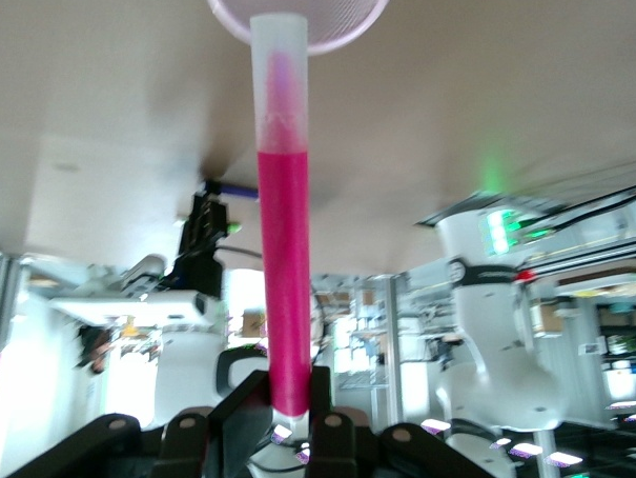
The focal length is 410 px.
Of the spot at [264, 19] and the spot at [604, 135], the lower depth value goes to the spot at [264, 19].
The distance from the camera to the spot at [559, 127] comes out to 19.5 inches.
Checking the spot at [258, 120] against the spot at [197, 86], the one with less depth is the spot at [258, 120].
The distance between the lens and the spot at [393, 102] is 17.5 inches.
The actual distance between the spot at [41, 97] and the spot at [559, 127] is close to 23.2 inches.
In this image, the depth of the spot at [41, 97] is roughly 16.6 inches.
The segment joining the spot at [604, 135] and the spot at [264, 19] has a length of 21.9 inches.
